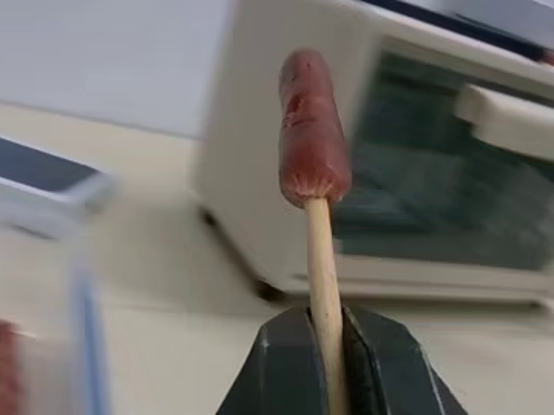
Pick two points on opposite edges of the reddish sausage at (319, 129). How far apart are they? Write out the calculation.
Physical size ≈ 1.3 cm
Edge pixels: (281, 129), (341, 129)
Size in pixels = 341 - 281 = 60 px
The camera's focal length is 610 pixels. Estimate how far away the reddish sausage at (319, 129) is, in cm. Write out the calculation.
Depth = focal length · physical size / size in pixels = 610 · 1.3 / 60 = 13.2 cm
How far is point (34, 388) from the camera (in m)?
0.26
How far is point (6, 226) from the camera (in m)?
0.39
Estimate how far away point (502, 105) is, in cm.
34.2
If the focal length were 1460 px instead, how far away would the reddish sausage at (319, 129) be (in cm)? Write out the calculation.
Depth = focal length · physical size / size in pixels = 1460 · 1.3 / 60 = 31.6 cm
